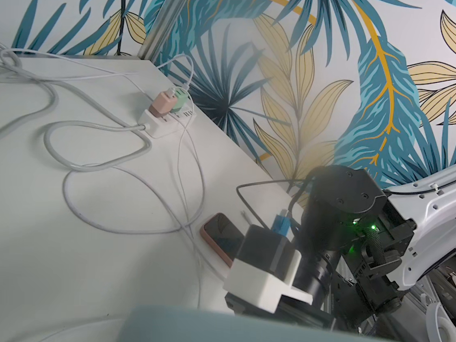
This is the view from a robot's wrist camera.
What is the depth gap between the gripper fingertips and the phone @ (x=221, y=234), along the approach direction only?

about 13.0 inches

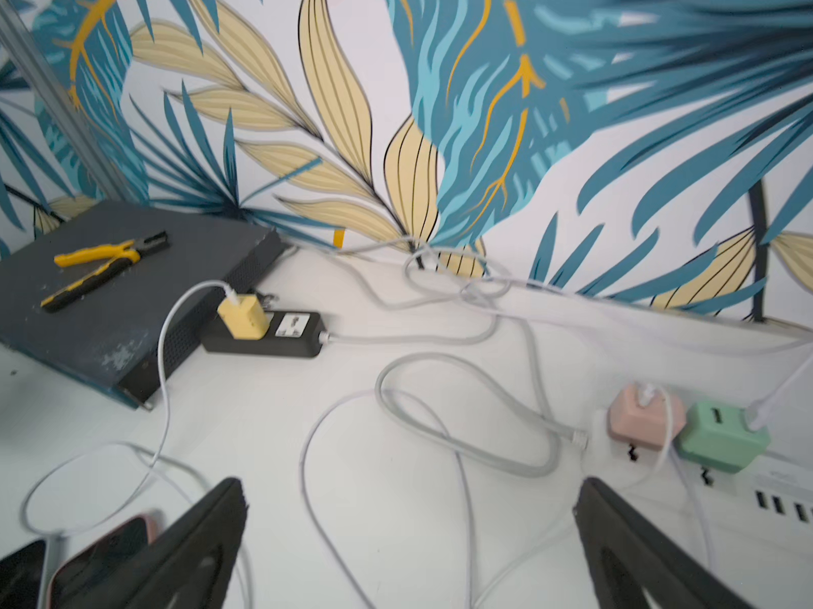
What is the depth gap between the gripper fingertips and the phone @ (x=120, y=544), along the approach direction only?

about 4.3 inches

